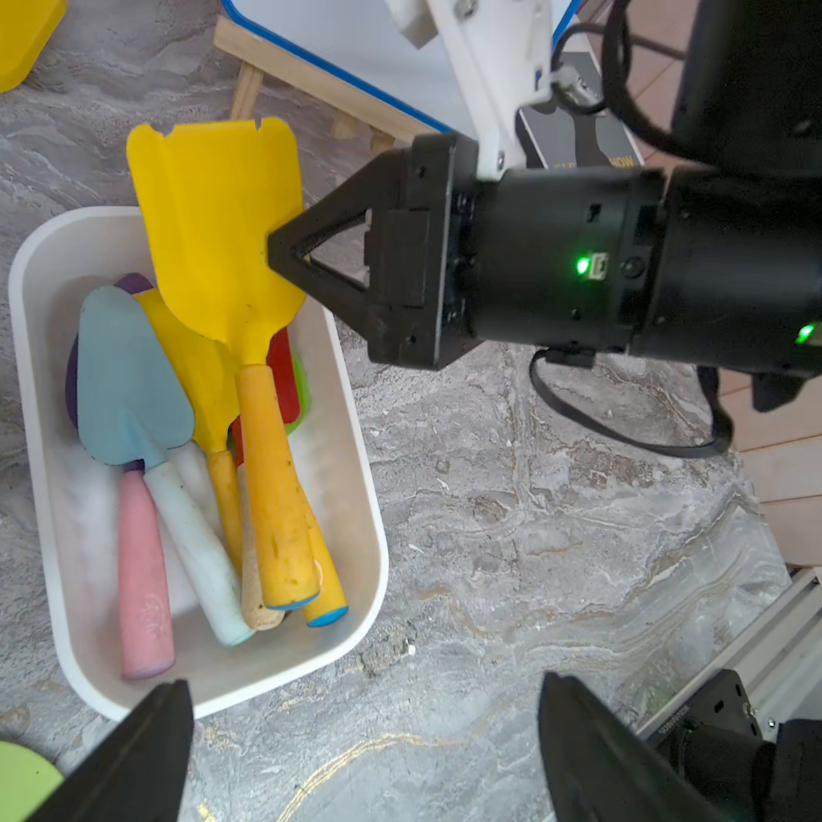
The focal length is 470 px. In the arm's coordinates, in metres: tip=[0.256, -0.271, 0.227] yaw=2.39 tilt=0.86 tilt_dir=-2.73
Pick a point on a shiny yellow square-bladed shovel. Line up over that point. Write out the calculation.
Shiny yellow square-bladed shovel: pixel (214, 241)
Going straight down, the gripper lands at: (227, 630)
Offset right in the picture ≈ -0.033 m
Offset up in the picture ≈ 0.148 m
Picture right, in the arm's axes = (cos(yaw), sin(yaw)) = (cos(2.39), sin(2.39)) = (-0.731, 0.683)
Picture up, in the arm's axes = (-sin(yaw), cos(yaw)) = (-0.683, -0.731)
Move = offset right * picture right + offset up * picture up = -0.033 * (-0.731, 0.683) + 0.148 * (-0.683, -0.731) = (-0.077, -0.131) m
Target = tip + move = (0.256, -0.271) + (-0.077, -0.131) = (0.179, -0.402) m
Distance to move = sqrt((-0.077)^2 + (-0.131)^2) = 0.152 m
Lined up before the move (within 0.02 m)? 0.152 >= 0.02, so no
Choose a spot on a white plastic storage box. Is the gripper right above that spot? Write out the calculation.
White plastic storage box: pixel (36, 408)
Going straight down, the gripper lands at: (227, 630)
Offset right in the picture ≈ -0.097 m
Offset up in the picture ≈ 0.093 m
Picture right, in the arm's axes = (cos(yaw), sin(yaw)) = (cos(2.39), sin(2.39)) = (-0.731, 0.683)
Picture up, in the arm's axes = (-sin(yaw), cos(yaw)) = (-0.683, -0.731)
Move = offset right * picture right + offset up * picture up = -0.097 * (-0.731, 0.683) + 0.093 * (-0.683, -0.731) = (0.007, -0.134) m
Target = tip + move = (0.256, -0.271) + (0.007, -0.134) = (0.263, -0.405) m
Distance to move = sqrt(0.007^2 + (-0.134)^2) = 0.134 m
Lined up (within 0.02 m)? 0.134 >= 0.02, so no
